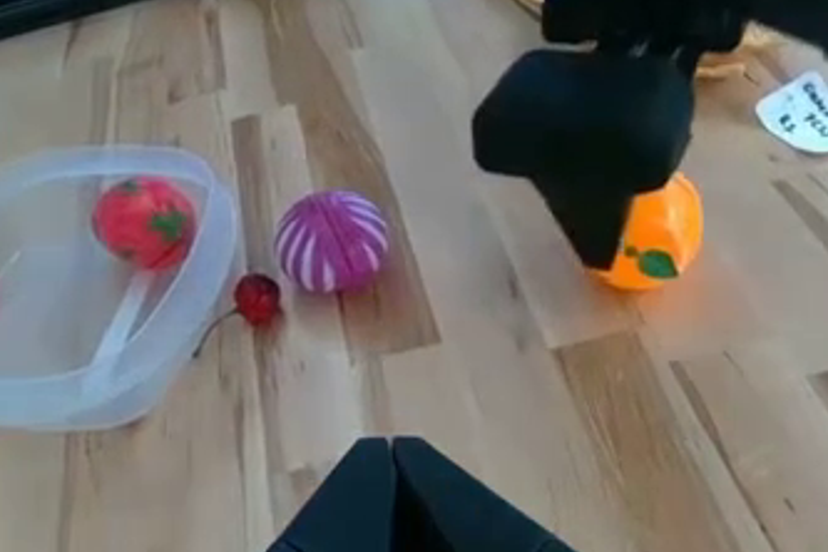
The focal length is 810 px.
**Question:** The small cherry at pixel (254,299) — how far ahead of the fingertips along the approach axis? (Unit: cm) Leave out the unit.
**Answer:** 28.5

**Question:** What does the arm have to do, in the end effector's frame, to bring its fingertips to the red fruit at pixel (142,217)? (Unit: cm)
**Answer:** left by 10.4, down by 3.6, forward by 32.1

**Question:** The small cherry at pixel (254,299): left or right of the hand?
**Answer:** left

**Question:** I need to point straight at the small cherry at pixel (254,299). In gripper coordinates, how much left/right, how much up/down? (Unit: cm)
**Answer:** left by 4.3, down by 7.0

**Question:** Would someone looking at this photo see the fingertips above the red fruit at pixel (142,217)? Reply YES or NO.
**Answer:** NO

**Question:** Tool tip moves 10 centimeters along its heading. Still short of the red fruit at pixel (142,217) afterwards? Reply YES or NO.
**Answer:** YES

